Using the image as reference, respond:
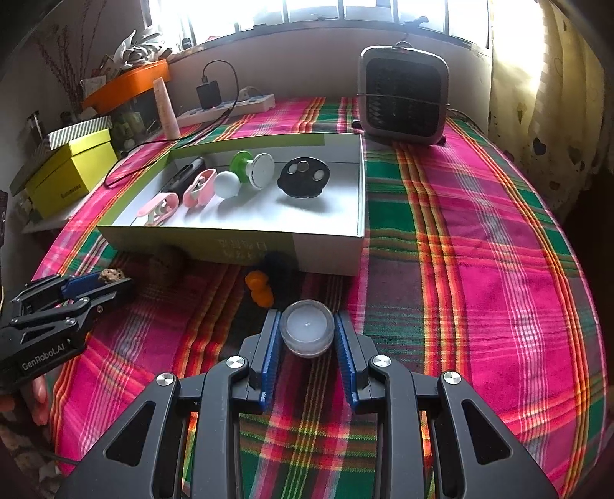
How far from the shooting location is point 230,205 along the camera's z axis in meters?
0.205

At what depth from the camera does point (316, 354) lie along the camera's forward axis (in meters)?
0.108

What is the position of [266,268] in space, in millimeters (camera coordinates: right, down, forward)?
(-22, 6, 138)

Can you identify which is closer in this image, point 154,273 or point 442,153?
point 154,273

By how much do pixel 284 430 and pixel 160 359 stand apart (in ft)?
0.286

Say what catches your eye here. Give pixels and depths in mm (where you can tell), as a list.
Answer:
- orange shelf (127,82)
- plain beige sill wall (300,65): 451 mm

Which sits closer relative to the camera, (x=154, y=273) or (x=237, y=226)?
(x=154, y=273)

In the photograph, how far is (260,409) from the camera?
66 millimetres

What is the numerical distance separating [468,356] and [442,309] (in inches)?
1.34

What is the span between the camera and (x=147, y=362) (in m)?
0.117

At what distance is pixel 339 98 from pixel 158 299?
54.6 centimetres

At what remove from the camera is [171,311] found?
5.52 inches

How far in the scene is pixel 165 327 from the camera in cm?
13.3

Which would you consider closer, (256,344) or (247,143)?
(256,344)

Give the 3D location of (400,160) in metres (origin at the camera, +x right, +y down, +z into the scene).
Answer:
(0.108, -0.111, 0.238)

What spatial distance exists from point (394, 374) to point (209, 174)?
240 mm

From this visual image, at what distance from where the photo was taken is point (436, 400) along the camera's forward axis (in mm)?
61

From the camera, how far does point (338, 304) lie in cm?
13.6
